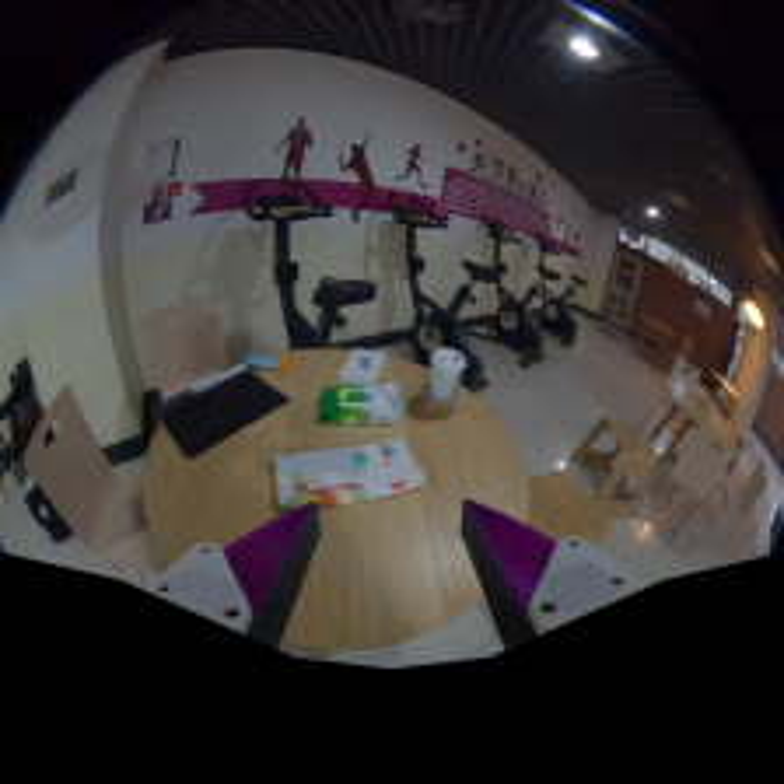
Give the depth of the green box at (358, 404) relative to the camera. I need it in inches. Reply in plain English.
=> It's about 29.4 inches away.
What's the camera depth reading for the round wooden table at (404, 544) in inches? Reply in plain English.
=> Roughly 19.1 inches from the viewpoint.
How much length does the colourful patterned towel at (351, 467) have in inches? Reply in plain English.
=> I'd put the colourful patterned towel at (351, 467) at 10.8 inches.
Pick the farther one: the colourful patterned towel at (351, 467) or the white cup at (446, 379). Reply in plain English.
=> The white cup is deeper.
